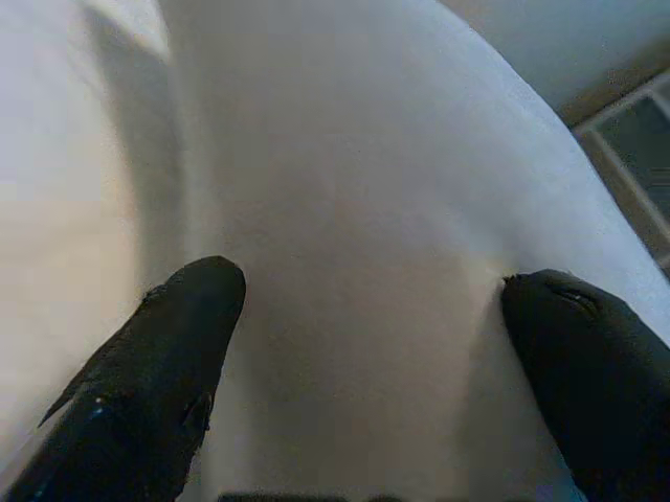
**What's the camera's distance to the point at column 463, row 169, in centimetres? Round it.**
Estimated at 11 centimetres.

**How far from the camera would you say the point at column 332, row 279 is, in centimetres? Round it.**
Roughly 11 centimetres from the viewpoint.

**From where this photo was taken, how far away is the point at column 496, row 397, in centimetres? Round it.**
I'd say 9 centimetres.

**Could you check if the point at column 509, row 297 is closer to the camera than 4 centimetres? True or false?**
false

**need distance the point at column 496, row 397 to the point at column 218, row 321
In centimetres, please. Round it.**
Close to 6 centimetres.

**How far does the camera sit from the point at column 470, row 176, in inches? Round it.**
Looks like 4 inches.

